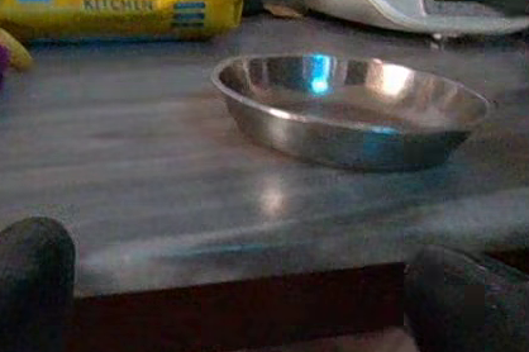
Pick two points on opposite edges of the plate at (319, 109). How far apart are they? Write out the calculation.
Physical size ≈ 12.5 cm
Edge pixels: (224, 100), (475, 125)
Apparent size = √((475 - 224)² + (125 - 100)²) = 252 px
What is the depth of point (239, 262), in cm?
20.1
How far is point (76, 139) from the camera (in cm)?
27.7
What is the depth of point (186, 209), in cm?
22.0
